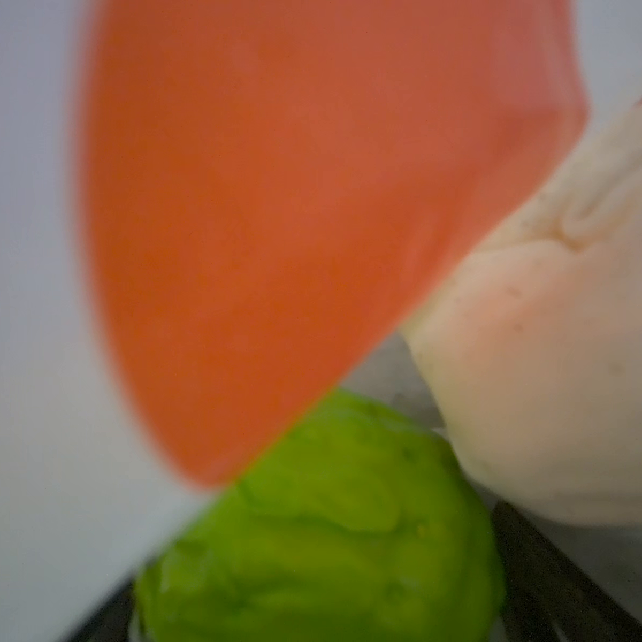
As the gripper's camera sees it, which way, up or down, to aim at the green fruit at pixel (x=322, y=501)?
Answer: Up
